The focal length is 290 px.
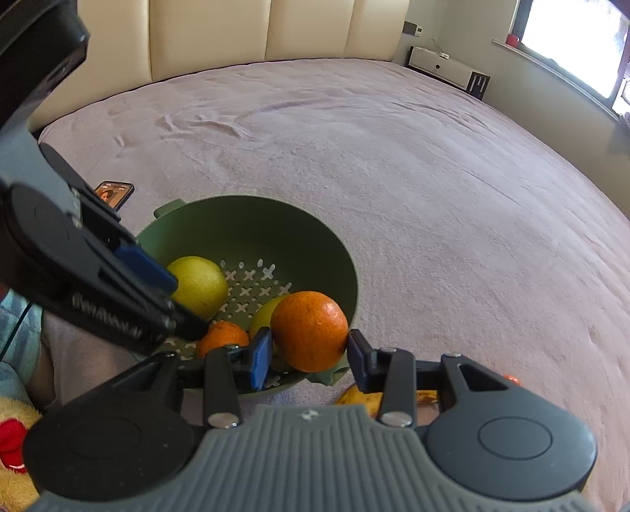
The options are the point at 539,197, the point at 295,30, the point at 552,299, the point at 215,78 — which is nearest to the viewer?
the point at 552,299

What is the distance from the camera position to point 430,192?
1.564 ft

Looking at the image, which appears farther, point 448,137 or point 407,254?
point 448,137

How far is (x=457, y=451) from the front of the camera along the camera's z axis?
0.146 feet

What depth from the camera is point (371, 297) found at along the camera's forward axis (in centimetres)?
31.6

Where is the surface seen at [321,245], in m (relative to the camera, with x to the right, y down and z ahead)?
(0.010, -0.019, 0.275)

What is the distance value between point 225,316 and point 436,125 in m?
0.780

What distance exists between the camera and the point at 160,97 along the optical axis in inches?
25.64

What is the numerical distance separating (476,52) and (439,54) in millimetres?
387

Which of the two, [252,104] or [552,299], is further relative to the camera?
[252,104]

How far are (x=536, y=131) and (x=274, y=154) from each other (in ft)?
6.855

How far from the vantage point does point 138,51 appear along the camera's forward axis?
638mm

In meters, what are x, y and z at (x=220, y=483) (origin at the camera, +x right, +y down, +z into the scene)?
(-0.015, 0.037, 0.038)

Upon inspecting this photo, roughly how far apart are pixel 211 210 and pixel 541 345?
1.429ft

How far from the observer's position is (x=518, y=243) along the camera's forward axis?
0.423 metres

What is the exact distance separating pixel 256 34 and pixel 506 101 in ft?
5.873

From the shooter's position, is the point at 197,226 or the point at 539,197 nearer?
the point at 197,226

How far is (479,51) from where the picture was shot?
4.842ft

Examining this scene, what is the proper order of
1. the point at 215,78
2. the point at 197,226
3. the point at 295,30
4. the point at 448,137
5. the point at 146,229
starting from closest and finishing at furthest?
1. the point at 146,229
2. the point at 197,226
3. the point at 448,137
4. the point at 215,78
5. the point at 295,30

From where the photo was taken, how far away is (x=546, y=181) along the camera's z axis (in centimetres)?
66.3

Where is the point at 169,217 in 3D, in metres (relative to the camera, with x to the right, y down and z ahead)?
(-0.135, -0.046, 0.258)

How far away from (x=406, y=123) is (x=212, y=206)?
62.0 centimetres

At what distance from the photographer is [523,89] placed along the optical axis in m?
1.393
